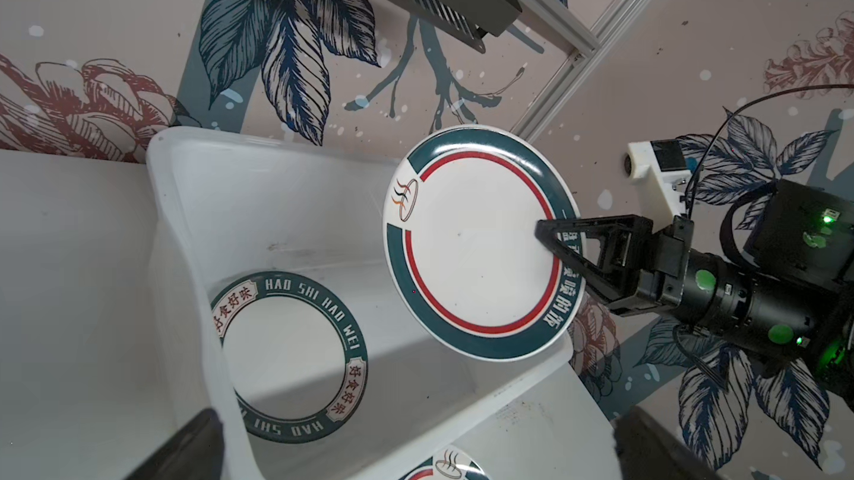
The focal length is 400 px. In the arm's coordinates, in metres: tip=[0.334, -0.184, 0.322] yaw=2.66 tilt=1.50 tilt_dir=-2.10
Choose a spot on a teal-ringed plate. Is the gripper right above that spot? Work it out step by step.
Teal-ringed plate: at (288, 355)
Where the gripper would land: below the image
Offset right in the image ≈ 0.029 m
Offset up in the image ≈ 0.231 m
Image right, in the arm's axes = (cos(yaw), sin(yaw)) = (cos(2.66), sin(2.66)) = (-0.886, 0.463)
Image up, in the arm's axes = (-sin(yaw), cos(yaw)) = (-0.463, -0.886)
Move = offset right · image right + offset up · image up = 0.029 · (-0.886, 0.463) + 0.231 · (-0.463, -0.886) = (-0.133, -0.191) m
Goal = tip + move = (0.334, -0.184) + (-0.133, -0.191) = (0.201, -0.375) m
Distance to move = √((-0.133)² + (-0.191)²) = 0.233 m
Lined up (within 0.02 m)? 0.233 ≥ 0.02, so no
